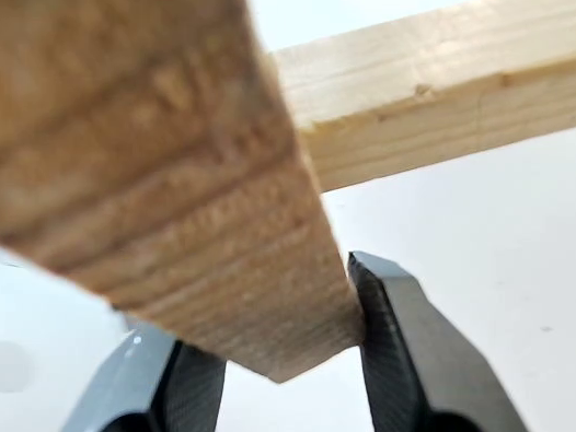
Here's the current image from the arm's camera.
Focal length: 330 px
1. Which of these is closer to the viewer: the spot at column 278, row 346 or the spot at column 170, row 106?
the spot at column 170, row 106
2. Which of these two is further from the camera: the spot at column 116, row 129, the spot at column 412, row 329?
the spot at column 412, row 329
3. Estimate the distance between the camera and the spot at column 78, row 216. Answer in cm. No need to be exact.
4cm
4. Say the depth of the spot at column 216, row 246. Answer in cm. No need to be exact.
5cm
